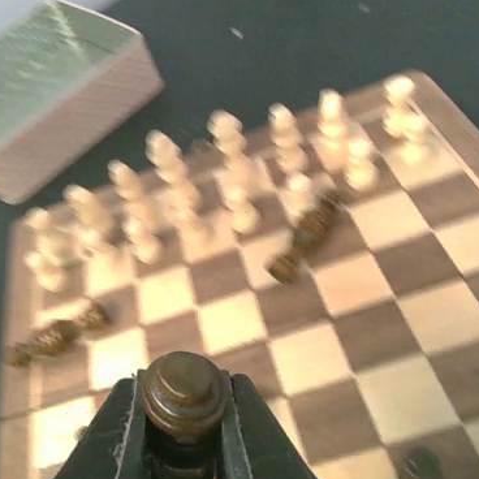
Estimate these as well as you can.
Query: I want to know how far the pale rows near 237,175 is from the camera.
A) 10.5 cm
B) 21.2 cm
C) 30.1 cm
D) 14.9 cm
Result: C) 30.1 cm
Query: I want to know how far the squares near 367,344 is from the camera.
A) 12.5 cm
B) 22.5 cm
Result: B) 22.5 cm
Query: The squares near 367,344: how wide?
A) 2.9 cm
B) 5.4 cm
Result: A) 2.9 cm
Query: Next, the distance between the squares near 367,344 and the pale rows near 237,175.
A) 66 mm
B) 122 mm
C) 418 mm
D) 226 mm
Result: B) 122 mm
